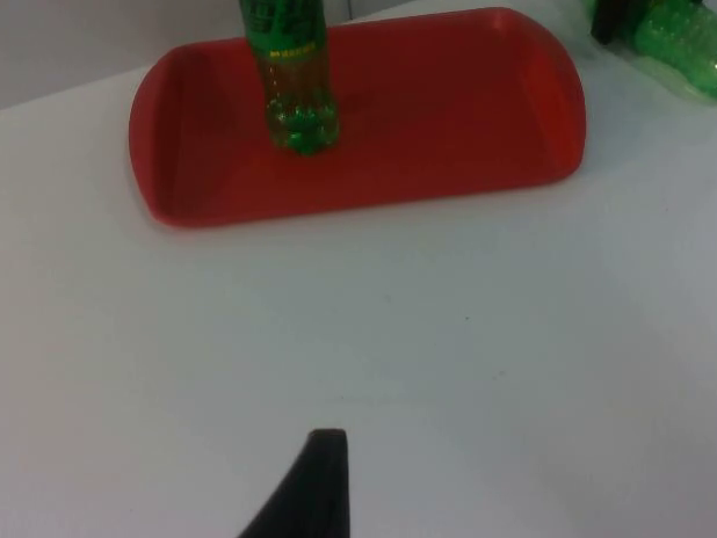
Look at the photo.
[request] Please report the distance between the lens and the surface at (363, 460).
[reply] That's 42.9cm.
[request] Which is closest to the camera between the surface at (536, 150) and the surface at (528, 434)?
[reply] I'd say the surface at (528, 434).
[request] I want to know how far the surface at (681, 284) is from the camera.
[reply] Roughly 49.9cm from the viewpoint.
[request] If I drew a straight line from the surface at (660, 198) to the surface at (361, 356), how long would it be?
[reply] Roughly 27.0cm.
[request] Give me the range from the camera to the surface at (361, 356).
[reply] About 47.9cm.
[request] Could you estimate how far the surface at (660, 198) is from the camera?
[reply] I'd say 55.5cm.
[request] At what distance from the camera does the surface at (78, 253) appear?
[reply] Maybe 56.3cm.
